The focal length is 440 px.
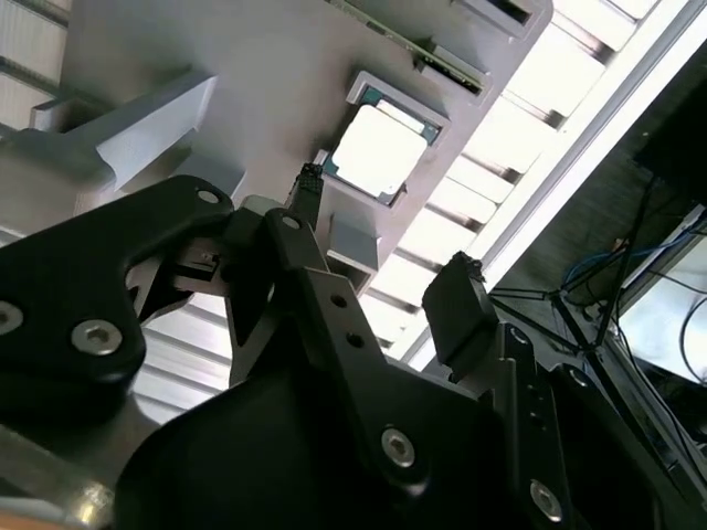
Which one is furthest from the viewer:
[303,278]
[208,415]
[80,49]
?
[80,49]

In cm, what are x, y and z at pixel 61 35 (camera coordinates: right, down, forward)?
(-15.7, -12.3, 23.4)

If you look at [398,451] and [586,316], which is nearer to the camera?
[398,451]

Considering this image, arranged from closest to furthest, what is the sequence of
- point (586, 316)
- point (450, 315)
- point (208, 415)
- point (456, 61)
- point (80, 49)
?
point (208, 415)
point (450, 315)
point (456, 61)
point (80, 49)
point (586, 316)

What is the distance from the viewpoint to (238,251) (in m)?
0.105

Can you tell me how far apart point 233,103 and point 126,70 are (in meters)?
0.060

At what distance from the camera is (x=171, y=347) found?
35.7 centimetres

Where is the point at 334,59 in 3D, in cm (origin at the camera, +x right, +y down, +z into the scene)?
(-0.9, -10.9, 23.2)

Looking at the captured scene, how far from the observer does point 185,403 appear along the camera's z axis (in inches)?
15.49

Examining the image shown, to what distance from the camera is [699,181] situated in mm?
1017

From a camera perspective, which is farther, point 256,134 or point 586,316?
point 586,316

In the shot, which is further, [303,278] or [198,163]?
[198,163]

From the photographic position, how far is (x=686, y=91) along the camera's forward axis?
3.376ft

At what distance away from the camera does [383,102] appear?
0.231 metres

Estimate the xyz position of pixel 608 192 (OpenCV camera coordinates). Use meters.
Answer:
(0.695, -0.191, 1.179)

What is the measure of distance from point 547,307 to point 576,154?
1142 millimetres

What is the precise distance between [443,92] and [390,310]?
16.2 cm

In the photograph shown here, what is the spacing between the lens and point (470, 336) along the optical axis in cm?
12.6

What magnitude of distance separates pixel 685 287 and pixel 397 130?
1287mm

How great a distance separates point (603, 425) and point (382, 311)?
0.790ft

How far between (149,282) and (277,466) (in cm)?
5.0

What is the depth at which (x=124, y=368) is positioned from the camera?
0.061 m

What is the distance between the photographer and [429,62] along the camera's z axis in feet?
0.702
